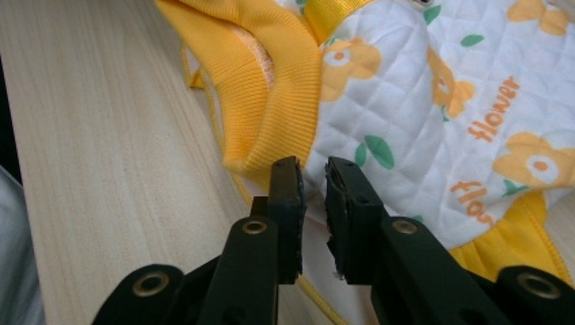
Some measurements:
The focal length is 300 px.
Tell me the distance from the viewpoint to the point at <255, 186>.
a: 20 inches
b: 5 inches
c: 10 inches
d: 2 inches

b: 5 inches

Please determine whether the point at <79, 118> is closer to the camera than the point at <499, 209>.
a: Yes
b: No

b: No

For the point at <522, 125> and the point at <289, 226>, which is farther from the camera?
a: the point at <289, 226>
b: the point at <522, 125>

b: the point at <522, 125>

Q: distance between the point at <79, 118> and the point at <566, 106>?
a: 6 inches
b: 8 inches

b: 8 inches

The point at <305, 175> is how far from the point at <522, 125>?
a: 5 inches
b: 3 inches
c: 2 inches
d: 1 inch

b: 3 inches

